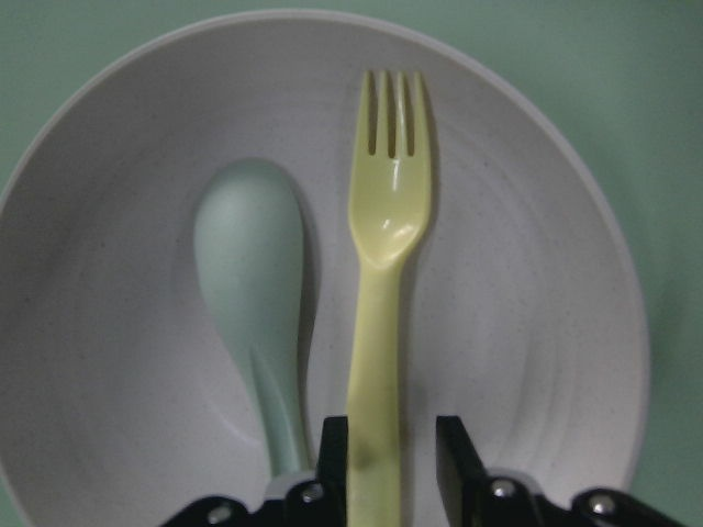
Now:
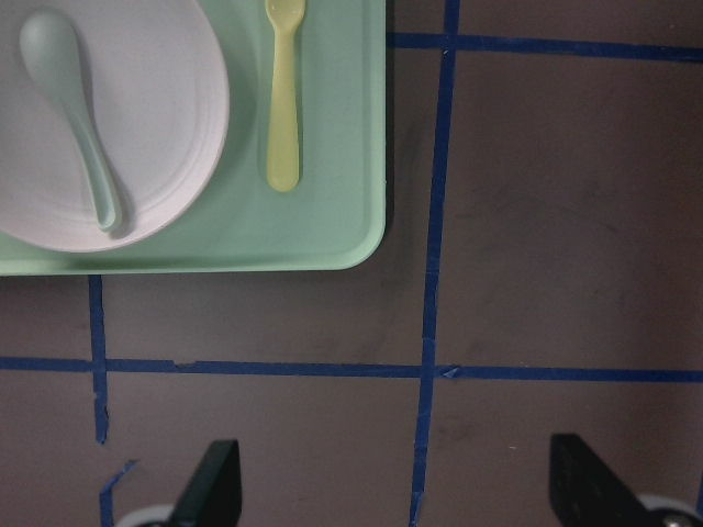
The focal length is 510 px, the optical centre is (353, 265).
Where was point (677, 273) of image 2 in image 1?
out of view
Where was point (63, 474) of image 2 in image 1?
out of view
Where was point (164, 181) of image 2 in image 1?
out of view
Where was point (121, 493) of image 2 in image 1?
out of view
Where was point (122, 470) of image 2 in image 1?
out of view
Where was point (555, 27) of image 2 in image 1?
out of view
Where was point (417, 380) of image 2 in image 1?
out of view
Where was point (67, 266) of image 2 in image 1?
out of view
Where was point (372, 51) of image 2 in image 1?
out of view
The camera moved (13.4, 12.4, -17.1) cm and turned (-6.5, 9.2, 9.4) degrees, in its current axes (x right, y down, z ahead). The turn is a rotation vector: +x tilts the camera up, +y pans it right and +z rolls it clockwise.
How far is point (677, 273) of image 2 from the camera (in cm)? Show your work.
Same point in image 1: out of view, so can't triangulate
Depth ≈ 37.9 cm
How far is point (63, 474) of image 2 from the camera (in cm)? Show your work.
Same point in image 1: out of view, so can't triangulate
Depth ≈ 38.9 cm
